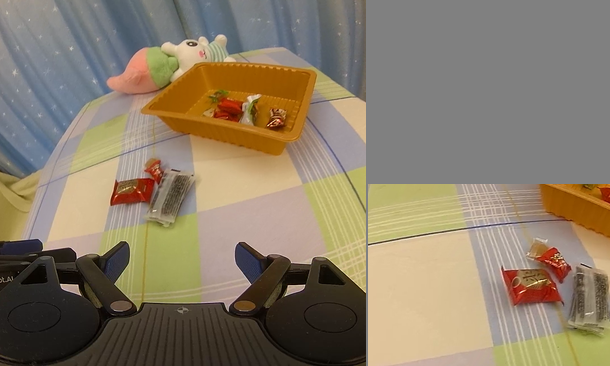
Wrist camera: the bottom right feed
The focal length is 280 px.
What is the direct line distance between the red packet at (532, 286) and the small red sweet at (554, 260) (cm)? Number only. 5.9
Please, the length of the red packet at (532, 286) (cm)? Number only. 5.1
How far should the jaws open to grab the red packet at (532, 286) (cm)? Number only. 3.6
